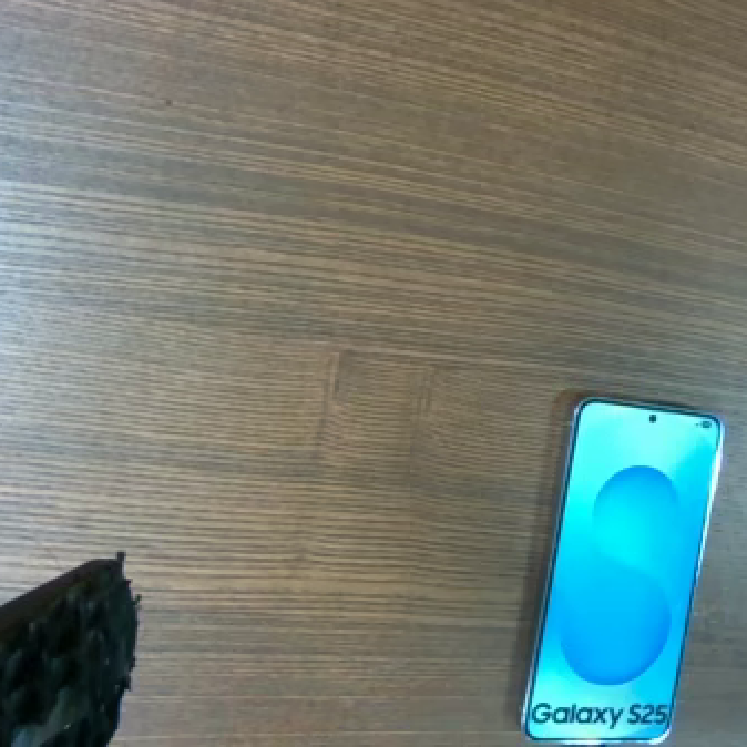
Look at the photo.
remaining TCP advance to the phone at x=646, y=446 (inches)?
7.2 inches.

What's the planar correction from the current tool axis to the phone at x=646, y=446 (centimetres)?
6.9 centimetres to the right, then 9.8 centimetres down.

